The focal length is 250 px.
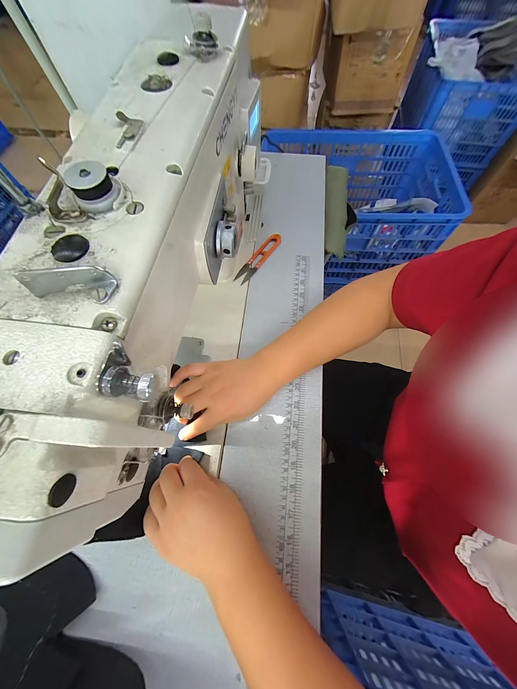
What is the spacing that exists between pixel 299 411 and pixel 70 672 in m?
0.324

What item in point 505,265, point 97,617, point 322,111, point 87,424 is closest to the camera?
point 87,424

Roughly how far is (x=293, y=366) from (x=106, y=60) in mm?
1372

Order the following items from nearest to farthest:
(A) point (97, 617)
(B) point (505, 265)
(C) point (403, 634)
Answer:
(B) point (505, 265)
(A) point (97, 617)
(C) point (403, 634)

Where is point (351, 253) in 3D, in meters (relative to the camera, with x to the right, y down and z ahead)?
(0.322, -0.316, 0.857)

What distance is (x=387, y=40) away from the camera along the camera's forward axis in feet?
3.317

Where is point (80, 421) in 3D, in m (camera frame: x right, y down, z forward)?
(-0.073, 0.031, 0.101)

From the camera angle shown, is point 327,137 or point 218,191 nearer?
point 218,191

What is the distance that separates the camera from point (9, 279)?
14.5 centimetres

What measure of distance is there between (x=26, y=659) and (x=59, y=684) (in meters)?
0.040

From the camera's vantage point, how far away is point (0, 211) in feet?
3.732

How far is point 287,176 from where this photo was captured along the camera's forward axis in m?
0.529

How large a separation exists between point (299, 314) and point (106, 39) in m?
1.256

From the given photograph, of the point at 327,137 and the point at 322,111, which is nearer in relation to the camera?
the point at 327,137

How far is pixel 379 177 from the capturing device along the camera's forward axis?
0.984 meters

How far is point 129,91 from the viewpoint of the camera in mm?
221

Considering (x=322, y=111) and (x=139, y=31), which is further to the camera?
(x=322, y=111)

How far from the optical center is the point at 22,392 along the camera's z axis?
4.67 inches

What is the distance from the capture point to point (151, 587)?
26.7cm

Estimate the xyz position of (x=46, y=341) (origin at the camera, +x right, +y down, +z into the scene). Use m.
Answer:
(-0.110, -0.001, 0.129)

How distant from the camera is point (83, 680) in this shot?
0.216 meters

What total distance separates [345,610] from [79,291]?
770 millimetres

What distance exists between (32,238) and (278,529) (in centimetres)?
35.0
